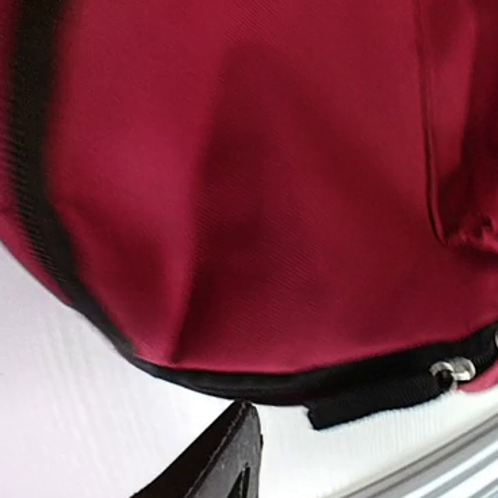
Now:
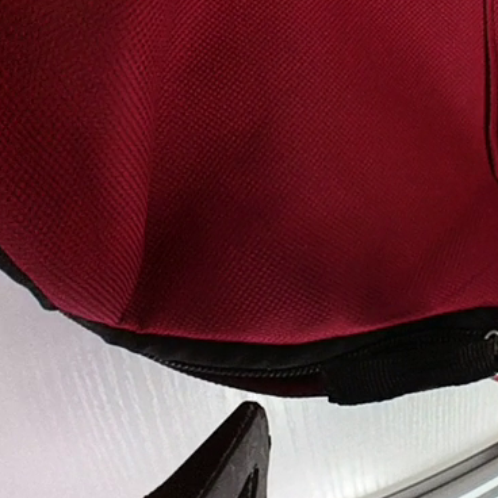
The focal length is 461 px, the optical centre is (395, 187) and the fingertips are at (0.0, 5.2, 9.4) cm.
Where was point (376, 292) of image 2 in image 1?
[350, 332]
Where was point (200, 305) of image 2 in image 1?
[219, 345]
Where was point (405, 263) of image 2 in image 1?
[370, 308]
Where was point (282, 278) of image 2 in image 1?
[276, 325]
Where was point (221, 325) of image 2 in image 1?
[235, 361]
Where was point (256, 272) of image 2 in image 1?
[258, 319]
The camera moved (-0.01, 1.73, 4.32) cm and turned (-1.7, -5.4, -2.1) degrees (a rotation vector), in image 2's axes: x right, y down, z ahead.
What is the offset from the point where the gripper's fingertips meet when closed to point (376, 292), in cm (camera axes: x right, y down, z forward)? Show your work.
In image 1: (350, 332)
Lens distortion: too large to triangulate
Estimated depth ≈ 11.7 cm
Right of the camera = (x - centre x) · depth / focal length = (376 - 395) · 11.7 / 461 = -0.5 cm
Down from the camera = (y - centre y) · depth / focal length = (292 - 187) · 11.7 / 461 = 2.7 cm
Offset = (right, down, depth) - fingertips = (-0.5, 2.7, 11.7) - (0.0, 5.2, 9.4) = (-0.5, -2.5, 2.3) cm
Between the fingers? no
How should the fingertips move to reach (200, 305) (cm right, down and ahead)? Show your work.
In image 1: (219, 345)
Lens distortion: too large to triangulate
Estimated depth ≈ 9.6 cm
Right of the camera ≈ -4.4 cm
Down from the camera ≈ 2.7 cm
Offset = (right, down, depth) - fingertips = (-4.4, 2.7, 9.6) - (0.0, 5.2, 9.4) = (-4.4, -2.5, 0.2) cm
Between the fingers? no
